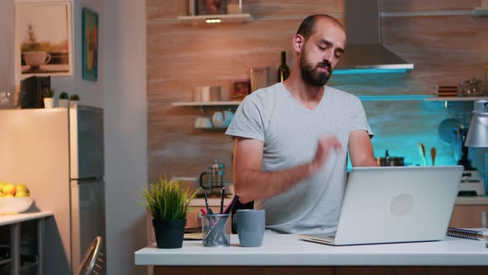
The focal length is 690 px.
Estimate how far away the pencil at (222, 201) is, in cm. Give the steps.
Edge pixels: (223, 186), (221, 213)
Physical size across the line of sight ≈ 7.8 cm
Size in pixels = √((223 - 221)² + (213 - 186)²) = 27 px
Depth = focal length × physical size / size in pixels = 690 × 7.8 / 27 = 199.3 cm
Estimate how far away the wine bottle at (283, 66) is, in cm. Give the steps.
Edge pixels: (283, 50), (283, 81)
Physical size across the line of sight ≈ 22.4 cm
Size in pixels = 81 - 50 = 31 px
Depth = focal length × physical size / size in pixels = 690 × 22.4 / 31 = 498.6 cm
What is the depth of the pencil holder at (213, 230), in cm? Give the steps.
Edge pixels: (215, 213), (215, 246)
Physical size across the line of sight ≈ 9.2 cm
Size in pixels = 246 - 213 = 33 px
Depth = focal length × physical size / size in pixels = 690 × 9.2 / 33 = 192.4 cm
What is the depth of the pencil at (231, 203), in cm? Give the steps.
Edge pixels: (237, 194), (224, 214)
Physical size across the line of sight ≈ 6.8 cm
Size in pixels = √((237 - 224)² + (214 - 194)²) = 24 px
Depth = focal length × physical size / size in pixels = 690 × 6.8 / 24 = 195.5 cm
